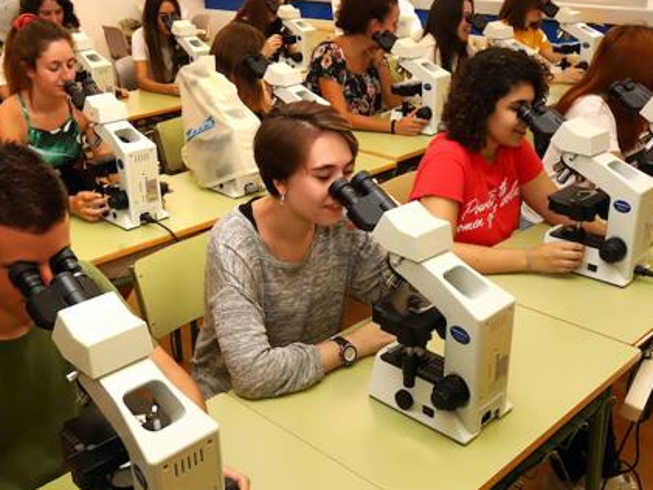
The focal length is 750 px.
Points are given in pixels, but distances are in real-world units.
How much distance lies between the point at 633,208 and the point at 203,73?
5.27ft

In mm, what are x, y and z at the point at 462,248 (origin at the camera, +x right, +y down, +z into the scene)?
(369, 11, 2066)

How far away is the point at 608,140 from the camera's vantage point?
1.94 m

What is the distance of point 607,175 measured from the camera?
74.8 inches

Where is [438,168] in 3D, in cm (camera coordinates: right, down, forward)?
(30, -21, 206)

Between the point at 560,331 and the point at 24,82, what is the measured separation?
2011mm

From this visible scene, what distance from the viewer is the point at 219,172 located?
8.95 ft

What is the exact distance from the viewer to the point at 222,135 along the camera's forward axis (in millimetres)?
2697

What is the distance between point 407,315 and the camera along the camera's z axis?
135cm

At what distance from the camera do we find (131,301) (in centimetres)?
270

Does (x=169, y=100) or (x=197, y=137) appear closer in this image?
(x=197, y=137)

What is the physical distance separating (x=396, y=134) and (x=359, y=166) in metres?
0.56

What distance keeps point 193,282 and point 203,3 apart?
5.54 metres

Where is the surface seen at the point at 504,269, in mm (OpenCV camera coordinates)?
(473, 64, 2031)

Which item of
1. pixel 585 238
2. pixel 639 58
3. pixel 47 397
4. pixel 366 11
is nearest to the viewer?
pixel 47 397

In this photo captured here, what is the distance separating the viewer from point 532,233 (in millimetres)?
2322

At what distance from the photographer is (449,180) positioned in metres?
2.04

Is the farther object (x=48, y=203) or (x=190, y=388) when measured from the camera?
(x=190, y=388)

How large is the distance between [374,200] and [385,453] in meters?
0.45

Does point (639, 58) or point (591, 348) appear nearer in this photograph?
point (591, 348)

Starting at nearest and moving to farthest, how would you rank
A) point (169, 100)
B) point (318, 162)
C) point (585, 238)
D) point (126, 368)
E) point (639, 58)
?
point (126, 368) → point (318, 162) → point (585, 238) → point (639, 58) → point (169, 100)

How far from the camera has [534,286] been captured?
1969 millimetres

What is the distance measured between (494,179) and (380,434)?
1045mm
